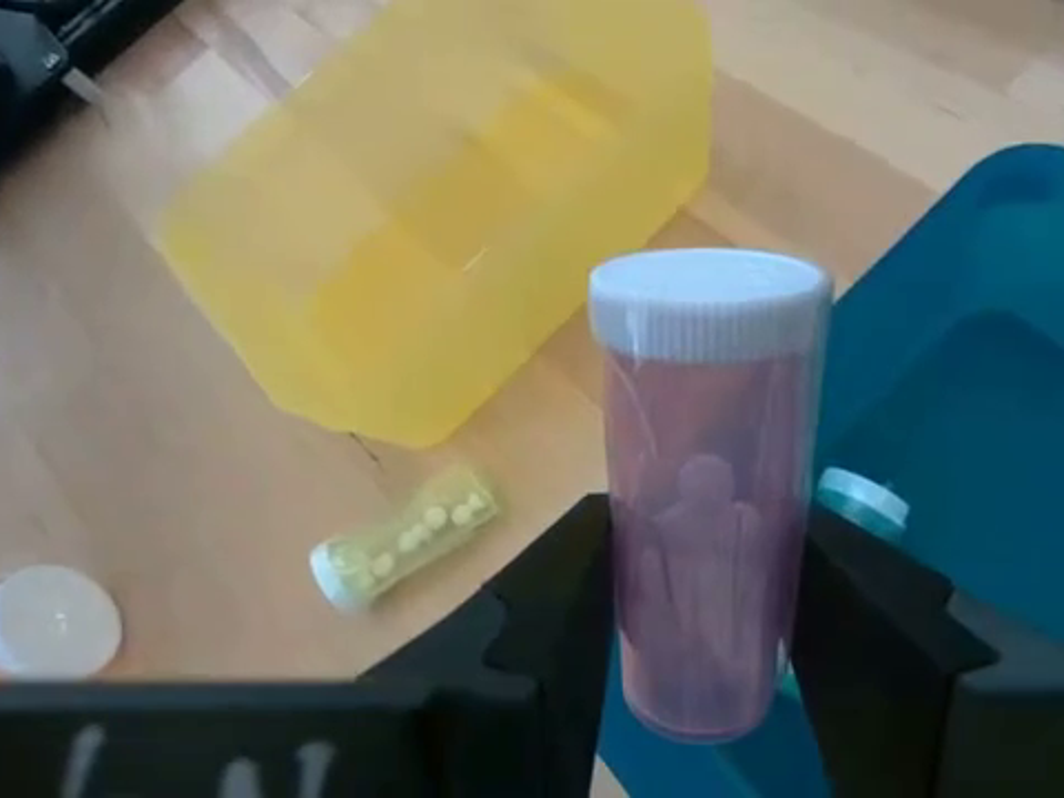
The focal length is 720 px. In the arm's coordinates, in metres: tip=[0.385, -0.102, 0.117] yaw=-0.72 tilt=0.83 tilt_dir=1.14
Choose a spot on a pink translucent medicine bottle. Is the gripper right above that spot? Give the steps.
Pink translucent medicine bottle: pixel (708, 477)
Going straight down, the gripper lands at: (709, 521)
Offset right in the image ≈ 0.006 m
Offset up in the image ≈ -0.002 m
Image right, in the arm's axes = (cos(yaw), sin(yaw)) = (cos(-0.72), sin(-0.72)) = (0.752, -0.659)
Image up, in the arm's axes = (-sin(yaw), cos(yaw)) = (0.659, 0.752)
Move = offset right · image right + offset up · image up = 0.006 · (0.752, -0.659) + (-0.002) · (0.659, 0.752) = (0.003, -0.005) m
New position = tip + move = (0.385, -0.102) + (0.003, -0.005) = (0.388, -0.107) m
Distance to move = √(0.003² + (-0.005)²) = 0.006 m
Lined up (within 0.02 m)? 0.006 < 0.02, so yes
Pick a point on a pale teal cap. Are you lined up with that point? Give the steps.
Pale teal cap: pixel (865, 499)
Going straight down, the gripper lands at: (709, 521)
Offset right in the image ≈ 0.024 m
Offset up in the image ≈ 0.032 m
Image right, in the arm's axes = (cos(yaw), sin(yaw)) = (cos(-0.72), sin(-0.72)) = (0.752, -0.659)
Image up, in the arm's axes = (-sin(yaw), cos(yaw)) = (0.659, 0.752)
Move = offset right · image right + offset up · image up = 0.024 · (0.752, -0.659) + 0.032 · (0.659, 0.752) = (0.039, 0.008) m
New position = tip + move = (0.385, -0.102) + (0.039, 0.008) = (0.424, -0.094) m
Distance to move = √(0.039² + 0.008²) = 0.040 m
Lined up (within 0.02 m)? 0.040 ≥ 0.02, so no
